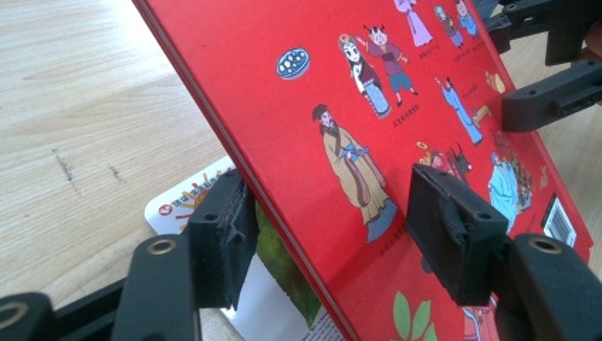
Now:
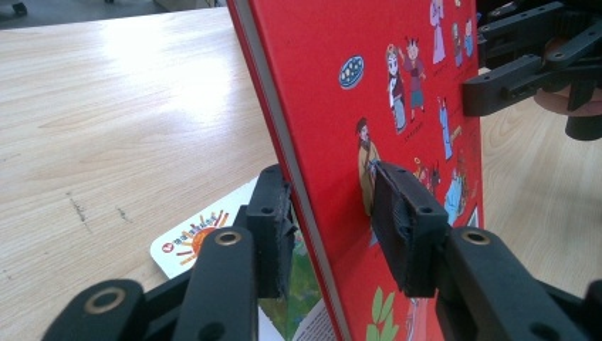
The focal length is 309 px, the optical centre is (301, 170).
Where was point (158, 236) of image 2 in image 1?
[154, 197]
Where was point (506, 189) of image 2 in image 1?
[562, 148]
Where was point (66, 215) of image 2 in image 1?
[50, 174]
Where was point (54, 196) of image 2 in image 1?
[38, 153]
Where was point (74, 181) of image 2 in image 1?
[61, 136]
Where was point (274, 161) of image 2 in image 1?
hidden
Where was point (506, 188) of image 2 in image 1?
[562, 146]
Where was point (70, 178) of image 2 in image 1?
[57, 133]
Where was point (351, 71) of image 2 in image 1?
moved
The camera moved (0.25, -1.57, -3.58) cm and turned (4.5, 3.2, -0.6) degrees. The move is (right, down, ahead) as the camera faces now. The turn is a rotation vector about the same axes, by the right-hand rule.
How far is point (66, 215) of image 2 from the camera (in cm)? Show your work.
In image 1: (50, 174)
Lens distortion: small
Without the rotation = (50, 174) rotated by (-4.5, -3.2, 0.6) degrees = (19, 196)
Shift in x = 19 − 66 = -47 px
Pixels from centre = 19 − 301 = -282 px
Depth = (focal length × move right − pixels from centre × move ahead) / shift = (309 × 0.25 − (-282) × (-3.58)) / (-47) = (77.25 − 1009.56) / (-47) = -932.31 / (-47) = 19.8 cm
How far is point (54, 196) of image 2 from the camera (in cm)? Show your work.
In image 1: (38, 153)
Lens distortion: small
Without the rotation = (38, 153) rotated by (-4.5, -3.2, 0.6) degrees = (7, 174)
Shift in x = 7 − 54 = -47 px
Pixels from centre = 7 − 301 = -294 px
Depth = (focal length × move right − pixels from centre × move ahead) / shift = (309 × 0.25 − (-294) × (-3.58)) / (-47) = (77.25 − 1052.52) / (-47) = -975.27 / (-47) = 20.8 cm
